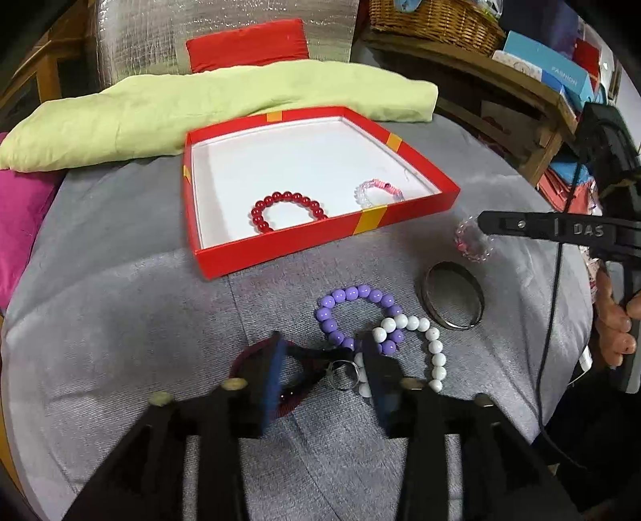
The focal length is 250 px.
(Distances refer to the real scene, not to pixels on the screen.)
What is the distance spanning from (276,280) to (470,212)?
240mm

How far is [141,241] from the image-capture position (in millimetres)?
189

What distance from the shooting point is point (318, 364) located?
14.2cm

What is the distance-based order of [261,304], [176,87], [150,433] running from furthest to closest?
[176,87] → [261,304] → [150,433]

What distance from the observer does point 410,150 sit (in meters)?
0.269

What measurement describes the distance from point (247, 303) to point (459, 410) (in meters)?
0.142

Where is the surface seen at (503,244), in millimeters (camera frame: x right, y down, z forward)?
(210, -35, 222)

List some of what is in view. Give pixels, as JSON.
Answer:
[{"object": "purple bead bracelet", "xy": [352, 291]}, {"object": "wicker basket", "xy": [433, 24]}, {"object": "small silver ring", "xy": [341, 388]}, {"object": "red cushion", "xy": [248, 46]}, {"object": "white bead bracelet", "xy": [435, 348]}, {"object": "clear pink bead bracelet", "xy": [472, 244]}]

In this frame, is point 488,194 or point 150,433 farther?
point 488,194

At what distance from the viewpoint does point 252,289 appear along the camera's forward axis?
0.171 m

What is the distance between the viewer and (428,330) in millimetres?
151

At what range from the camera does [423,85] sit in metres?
0.383

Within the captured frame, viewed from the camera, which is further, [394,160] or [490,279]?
[394,160]

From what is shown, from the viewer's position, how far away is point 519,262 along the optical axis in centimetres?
21.0

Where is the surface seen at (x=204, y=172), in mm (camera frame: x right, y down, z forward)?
(-137, -120, 249)

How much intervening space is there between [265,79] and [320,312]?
0.387 metres

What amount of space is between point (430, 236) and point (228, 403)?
215 mm

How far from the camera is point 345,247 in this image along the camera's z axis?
0.197 m
